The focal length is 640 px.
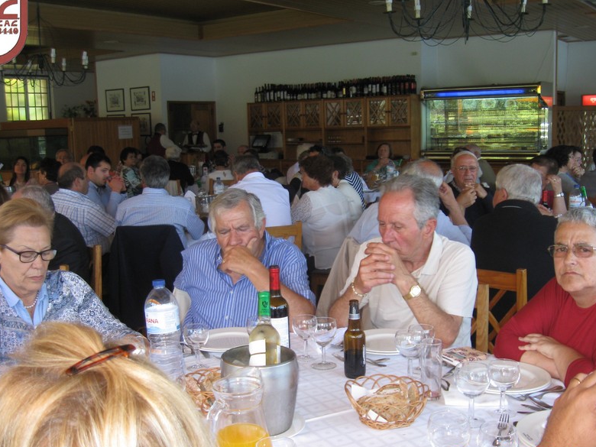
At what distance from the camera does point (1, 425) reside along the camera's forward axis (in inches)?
28.9

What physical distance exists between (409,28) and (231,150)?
16.5 ft

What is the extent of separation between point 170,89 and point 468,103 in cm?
597

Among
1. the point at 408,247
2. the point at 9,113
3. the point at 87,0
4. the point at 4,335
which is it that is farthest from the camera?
the point at 9,113

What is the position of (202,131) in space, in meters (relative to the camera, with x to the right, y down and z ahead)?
(-2.02, -1.96, 13.63)

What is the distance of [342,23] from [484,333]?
8.21m

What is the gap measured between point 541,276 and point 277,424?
82.8 inches

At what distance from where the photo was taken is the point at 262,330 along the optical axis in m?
1.78

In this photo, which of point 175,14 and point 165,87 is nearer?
point 175,14

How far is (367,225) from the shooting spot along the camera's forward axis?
14.4ft

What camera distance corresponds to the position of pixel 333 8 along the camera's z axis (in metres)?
8.34

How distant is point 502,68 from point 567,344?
967cm

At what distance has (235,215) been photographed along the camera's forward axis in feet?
9.37

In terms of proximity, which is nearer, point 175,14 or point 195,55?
point 175,14

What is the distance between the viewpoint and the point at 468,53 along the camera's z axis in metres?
11.3

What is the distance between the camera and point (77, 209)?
16.2ft

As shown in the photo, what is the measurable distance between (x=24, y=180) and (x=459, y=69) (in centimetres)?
745

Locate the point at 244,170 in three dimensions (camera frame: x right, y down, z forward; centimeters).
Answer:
(-53, -53, 637)

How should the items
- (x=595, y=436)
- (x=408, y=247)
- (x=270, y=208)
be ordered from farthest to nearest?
(x=270, y=208), (x=408, y=247), (x=595, y=436)

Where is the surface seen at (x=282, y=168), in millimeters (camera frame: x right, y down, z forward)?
(-311, -1092, 12754)

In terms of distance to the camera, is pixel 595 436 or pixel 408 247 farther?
pixel 408 247

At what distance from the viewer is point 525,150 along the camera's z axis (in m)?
10.5

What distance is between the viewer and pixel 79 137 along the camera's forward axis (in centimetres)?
1137
